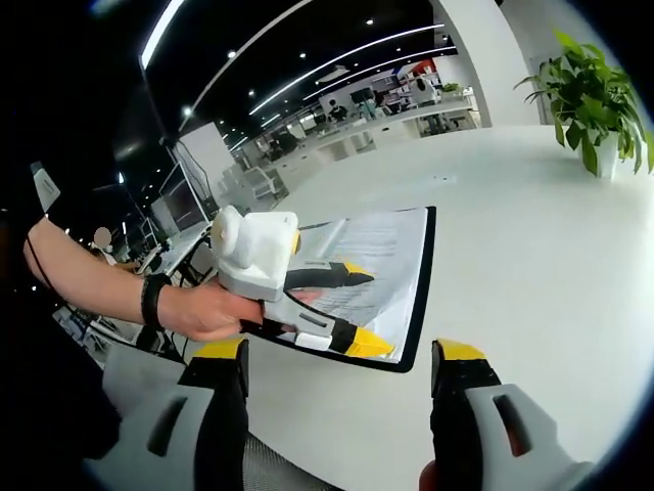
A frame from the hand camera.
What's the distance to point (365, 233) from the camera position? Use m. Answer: 0.403 meters, roughly.
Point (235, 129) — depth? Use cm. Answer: Roughly 418.1 centimeters from the viewpoint.
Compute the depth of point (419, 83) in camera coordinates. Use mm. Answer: Point (419, 83) sits about 3118 millimeters away.
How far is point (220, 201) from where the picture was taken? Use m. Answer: The camera is 3.930 meters from point (220, 201).
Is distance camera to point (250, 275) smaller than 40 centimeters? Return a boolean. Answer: true
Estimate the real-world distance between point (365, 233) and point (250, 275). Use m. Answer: About 0.272 meters, straight-line.
